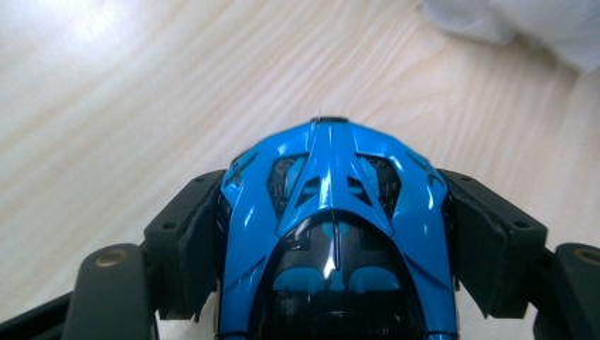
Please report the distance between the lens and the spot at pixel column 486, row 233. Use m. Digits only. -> 0.071
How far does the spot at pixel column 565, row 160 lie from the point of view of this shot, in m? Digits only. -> 0.150
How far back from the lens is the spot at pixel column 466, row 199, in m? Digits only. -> 0.079
